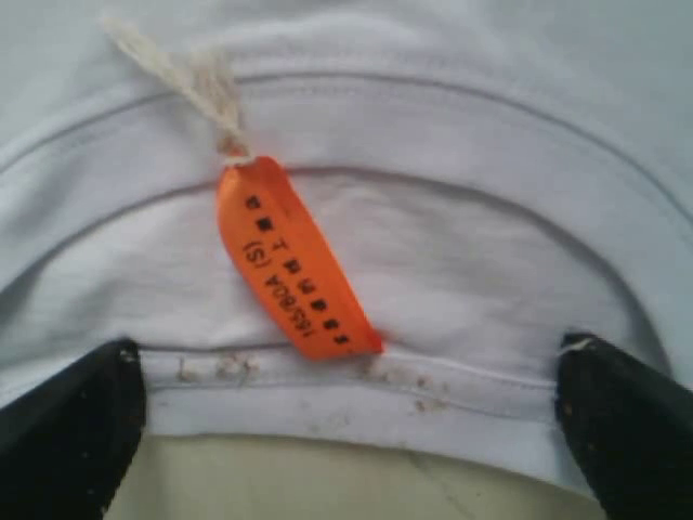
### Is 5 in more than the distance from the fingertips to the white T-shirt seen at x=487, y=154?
yes

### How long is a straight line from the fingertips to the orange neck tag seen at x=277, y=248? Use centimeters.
4.0 cm

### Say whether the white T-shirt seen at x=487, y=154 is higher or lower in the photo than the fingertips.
higher

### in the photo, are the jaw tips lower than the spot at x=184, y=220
yes

